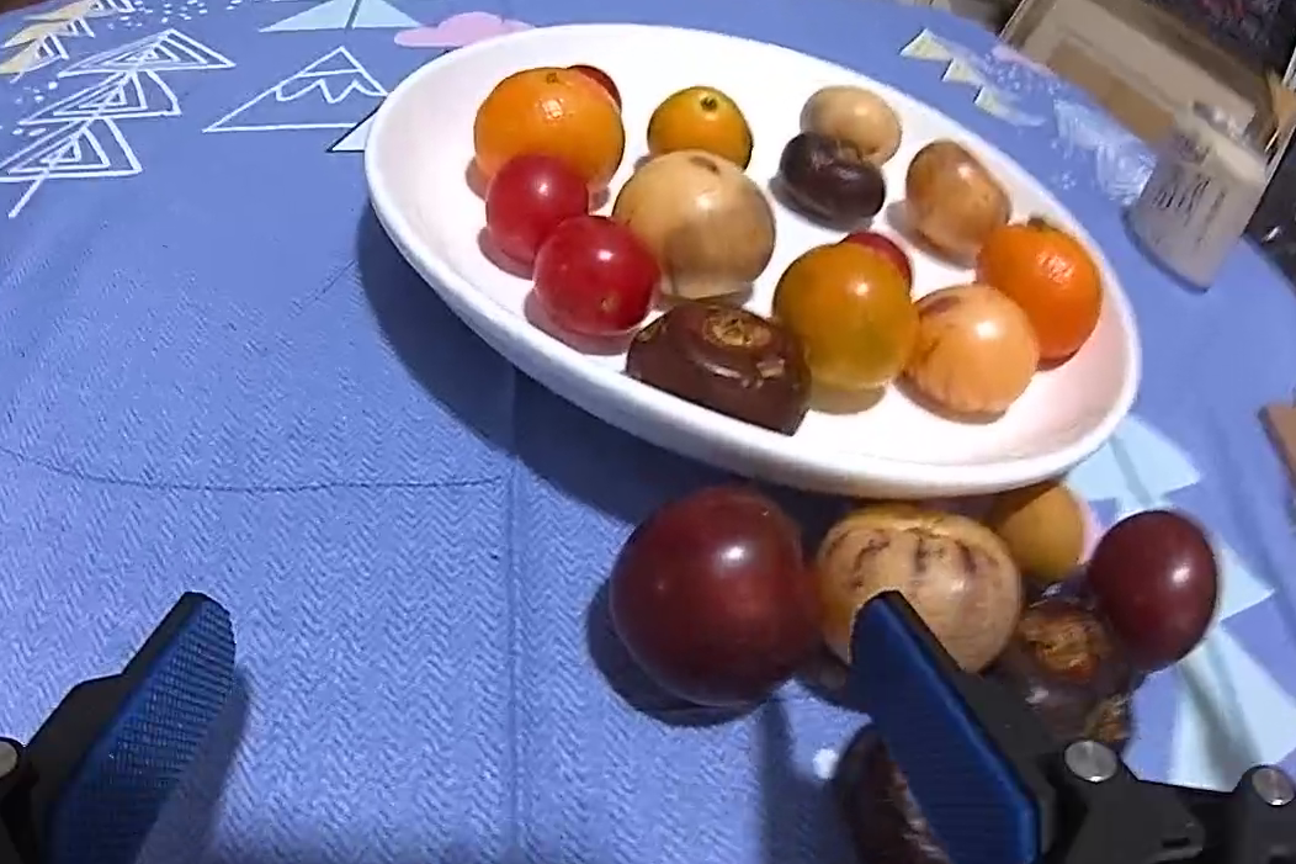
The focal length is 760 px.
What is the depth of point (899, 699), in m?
0.091
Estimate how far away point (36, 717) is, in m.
0.115
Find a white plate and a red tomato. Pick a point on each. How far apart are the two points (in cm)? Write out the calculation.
White plate: at (418, 121), depth ≈ 23.2 cm
Red tomato: at (596, 276), depth ≈ 17.5 cm
Gap in the image plane ≈ 8.0 cm
Depth gap = 23.2 − 17.5 = 5.7 cm
Distance = √(gap in the image plane² + depth gap²) = √(8.0² + 5.7²) = 9.8 cm
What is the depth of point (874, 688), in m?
0.100
